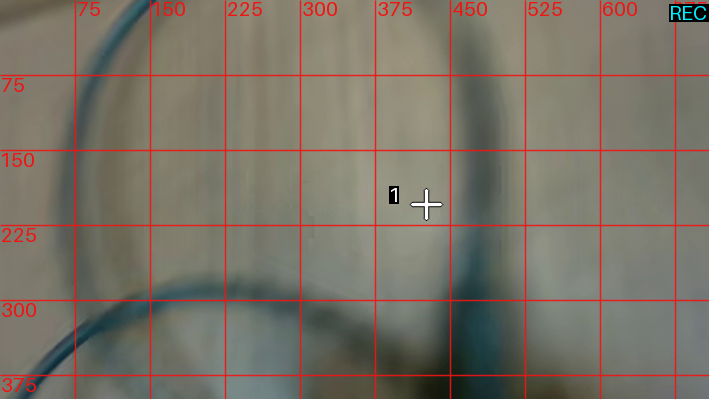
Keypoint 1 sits 6.0 inches from the camera.
